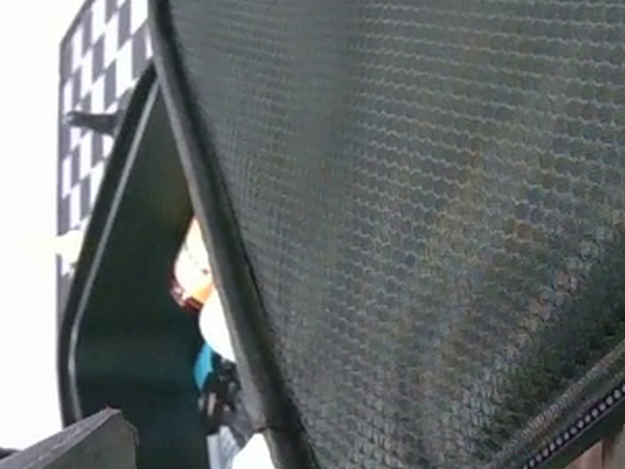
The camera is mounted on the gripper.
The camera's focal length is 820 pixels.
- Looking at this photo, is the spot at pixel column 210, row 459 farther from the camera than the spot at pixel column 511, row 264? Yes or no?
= Yes
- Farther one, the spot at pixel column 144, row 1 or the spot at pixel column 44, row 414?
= spot at pixel column 44, row 414
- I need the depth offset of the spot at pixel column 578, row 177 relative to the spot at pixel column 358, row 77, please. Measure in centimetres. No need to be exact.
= -7
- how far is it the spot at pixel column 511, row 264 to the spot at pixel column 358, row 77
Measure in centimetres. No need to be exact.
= 8
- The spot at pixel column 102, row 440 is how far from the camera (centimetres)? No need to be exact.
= 13
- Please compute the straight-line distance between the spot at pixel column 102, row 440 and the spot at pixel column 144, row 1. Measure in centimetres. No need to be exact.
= 51
